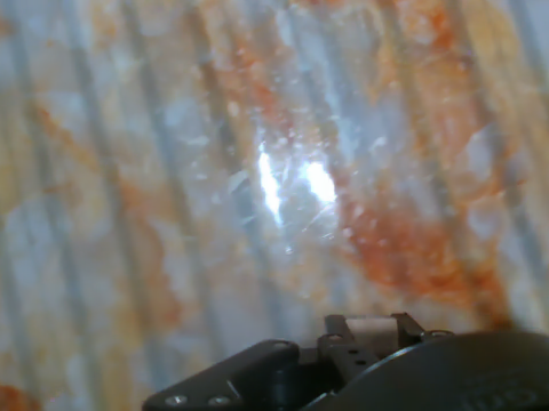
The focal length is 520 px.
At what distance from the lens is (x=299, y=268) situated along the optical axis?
14.33 inches

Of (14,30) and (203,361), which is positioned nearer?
(203,361)

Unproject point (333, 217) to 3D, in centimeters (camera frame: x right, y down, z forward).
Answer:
(4.2, 0.9, 36.6)

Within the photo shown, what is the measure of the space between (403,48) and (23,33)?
28.4cm

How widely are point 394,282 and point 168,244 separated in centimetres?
16.2

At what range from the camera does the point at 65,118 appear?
1.268ft

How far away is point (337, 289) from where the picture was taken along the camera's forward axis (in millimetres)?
361

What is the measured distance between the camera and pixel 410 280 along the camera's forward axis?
0.358m

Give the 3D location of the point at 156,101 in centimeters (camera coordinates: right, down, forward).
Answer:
(-8.7, -7.7, 38.3)

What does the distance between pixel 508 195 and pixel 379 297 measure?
115mm

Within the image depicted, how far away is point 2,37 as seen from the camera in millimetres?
396

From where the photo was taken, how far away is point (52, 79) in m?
0.390

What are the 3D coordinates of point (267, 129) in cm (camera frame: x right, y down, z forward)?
(-0.5, -5.5, 37.5)

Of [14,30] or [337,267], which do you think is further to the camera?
[14,30]

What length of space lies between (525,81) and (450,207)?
105 mm

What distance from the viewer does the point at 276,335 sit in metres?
0.361

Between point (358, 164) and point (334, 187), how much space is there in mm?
24

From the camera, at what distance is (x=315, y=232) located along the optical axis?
366mm

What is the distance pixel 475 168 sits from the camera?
14.27 inches

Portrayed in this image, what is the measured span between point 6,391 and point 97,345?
72 millimetres

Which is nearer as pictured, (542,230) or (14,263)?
(542,230)
